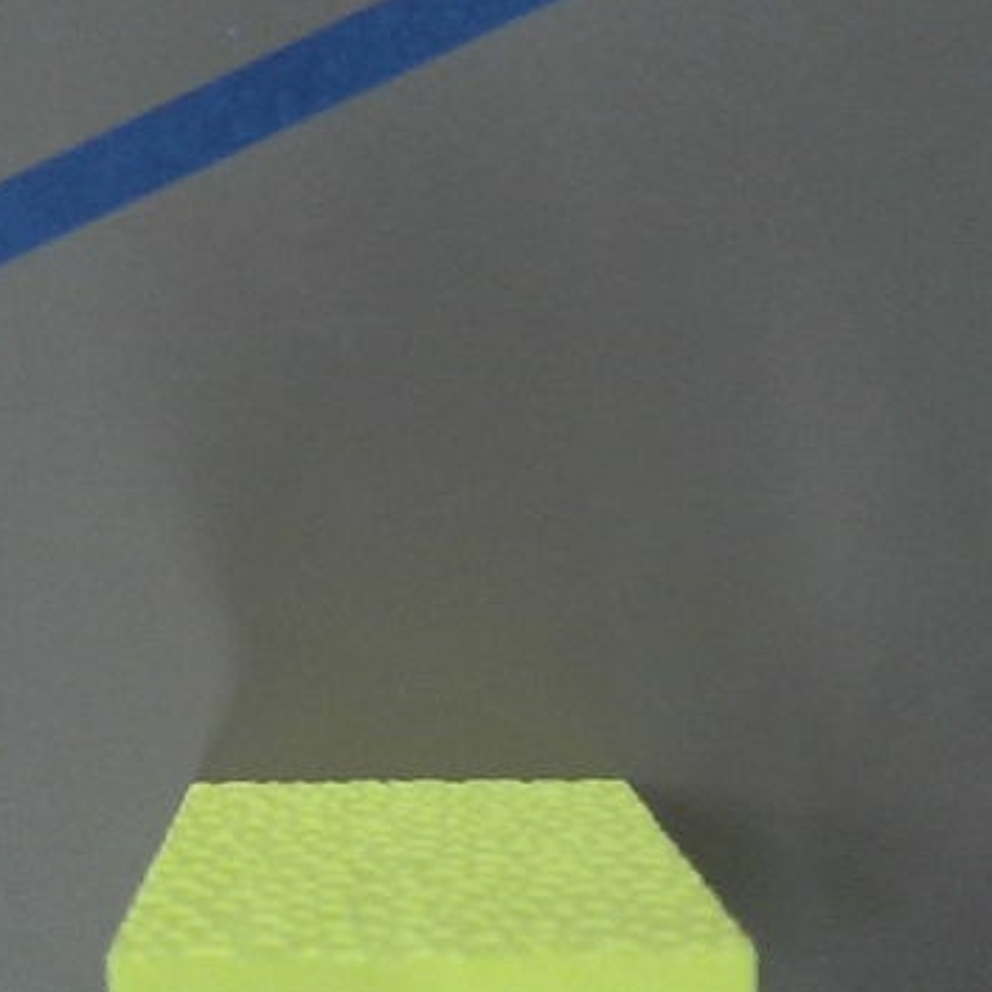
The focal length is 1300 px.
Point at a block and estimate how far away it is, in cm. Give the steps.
Pixel: (363, 970)
Edge pixels: (108, 972), (754, 972)
Size in the image = 754 - 108 = 646 px
Real size ≈ 6.0 cm
Depth = focal length * real size / size in the image = 1300 * 6.0 / 646 = 12.1 cm
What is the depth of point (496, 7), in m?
0.177
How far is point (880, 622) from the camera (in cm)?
18.4
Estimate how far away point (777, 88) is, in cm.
17.9
